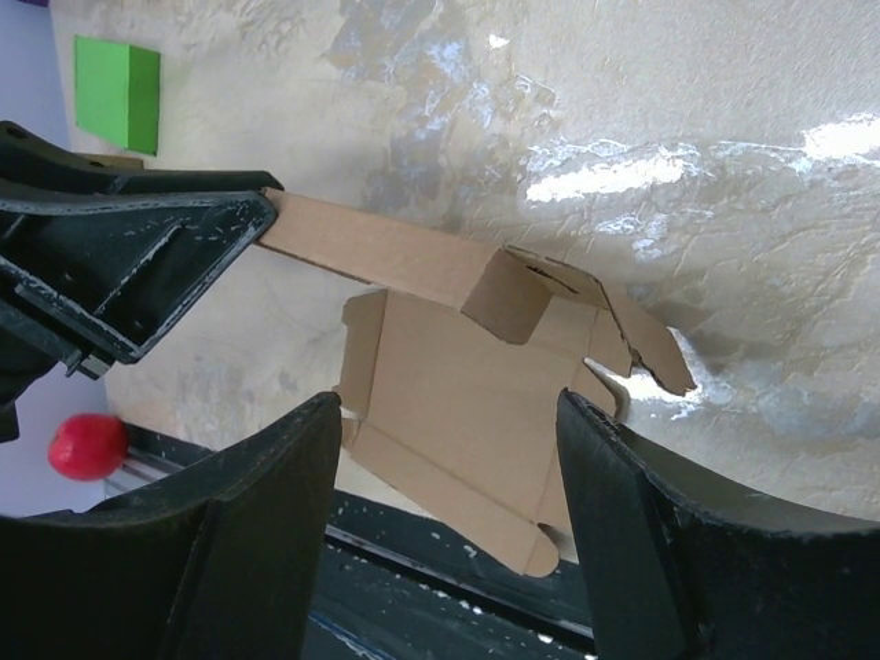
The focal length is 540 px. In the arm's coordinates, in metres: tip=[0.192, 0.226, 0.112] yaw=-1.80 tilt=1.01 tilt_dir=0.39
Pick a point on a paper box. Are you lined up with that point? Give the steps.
Paper box: at (462, 354)
Where the gripper would land, going straight down: (611, 361)
Error right in the picture ≈ -0.080 m
Error up in the picture ≈ -0.004 m
Picture right, in the arm's axes = (cos(yaw), sin(yaw)) = (cos(-1.80), sin(-1.80)) = (-0.227, -0.974)
Picture up, in the arm's axes = (-sin(yaw), cos(yaw)) = (0.974, -0.227)
Move = error right * picture right + error up * picture up = -0.080 * (-0.227, -0.974) + (-0.004) * (0.974, -0.227) = (0.014, 0.079) m
Target = tip + move = (0.192, 0.226) + (0.014, 0.079) = (0.206, 0.305) m
Distance to move = sqrt(0.014^2 + 0.079^2) = 0.080 m
Lined up (within 0.02 m)? 0.080 >= 0.02, so no
